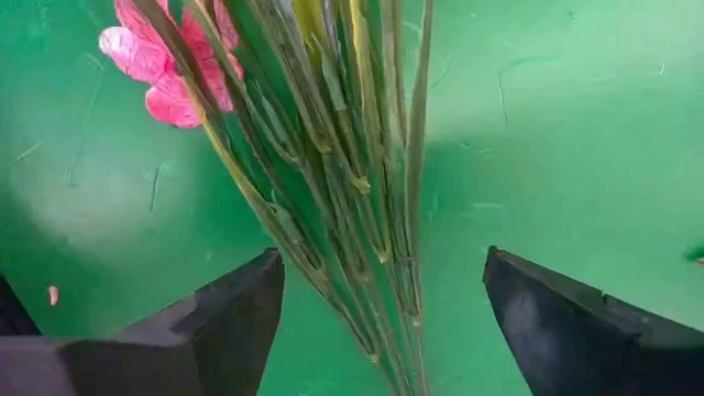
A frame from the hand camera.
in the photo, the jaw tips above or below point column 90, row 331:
above
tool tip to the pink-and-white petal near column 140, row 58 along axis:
0.4 inches
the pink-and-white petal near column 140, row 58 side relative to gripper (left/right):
left
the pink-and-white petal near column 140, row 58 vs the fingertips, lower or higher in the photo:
higher
